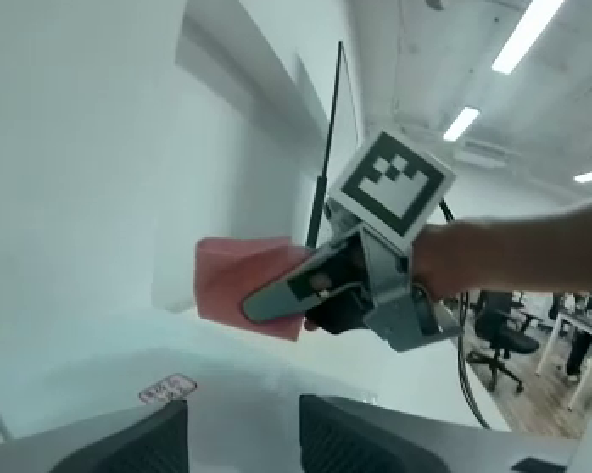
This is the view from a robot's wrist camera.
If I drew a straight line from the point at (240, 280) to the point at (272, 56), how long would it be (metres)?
0.849 metres
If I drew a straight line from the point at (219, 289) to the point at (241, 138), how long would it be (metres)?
0.878 metres
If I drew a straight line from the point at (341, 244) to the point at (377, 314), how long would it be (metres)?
0.060 metres
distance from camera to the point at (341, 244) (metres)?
0.191 metres
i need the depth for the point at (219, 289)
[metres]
0.219 metres
